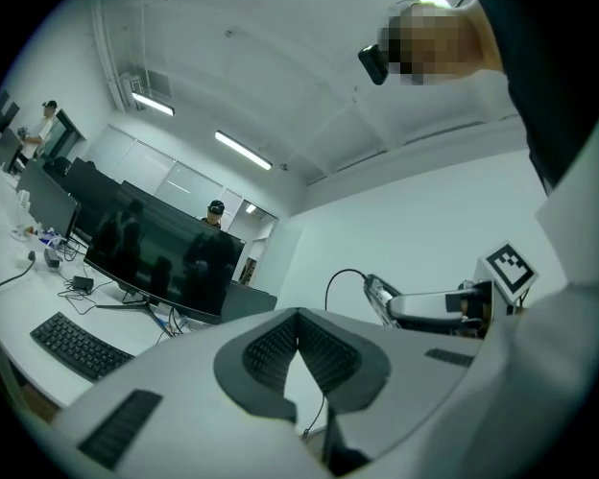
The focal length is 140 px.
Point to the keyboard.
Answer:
(78, 347)

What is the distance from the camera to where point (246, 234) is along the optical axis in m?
3.153

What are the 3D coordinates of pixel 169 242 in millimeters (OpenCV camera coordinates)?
(-500, 12, 447)

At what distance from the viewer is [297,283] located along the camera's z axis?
6.979 ft

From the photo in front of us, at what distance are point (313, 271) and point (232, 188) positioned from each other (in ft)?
7.903

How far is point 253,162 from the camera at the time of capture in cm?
309.6

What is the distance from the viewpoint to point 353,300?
129.1cm

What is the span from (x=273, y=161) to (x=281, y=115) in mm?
1160

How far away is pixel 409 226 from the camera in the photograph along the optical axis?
1144mm

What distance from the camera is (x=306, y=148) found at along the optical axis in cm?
265.1

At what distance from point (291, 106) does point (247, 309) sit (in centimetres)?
288.8

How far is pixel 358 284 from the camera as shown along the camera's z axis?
1333 mm

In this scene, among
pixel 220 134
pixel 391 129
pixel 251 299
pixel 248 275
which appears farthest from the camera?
pixel 248 275

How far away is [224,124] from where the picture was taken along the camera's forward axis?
8.226 feet

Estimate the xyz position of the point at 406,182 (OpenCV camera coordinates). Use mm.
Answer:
(1173, -620, 1319)

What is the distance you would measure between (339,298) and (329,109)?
104.96 inches

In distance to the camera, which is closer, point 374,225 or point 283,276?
point 374,225

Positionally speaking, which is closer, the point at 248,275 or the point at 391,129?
the point at 391,129
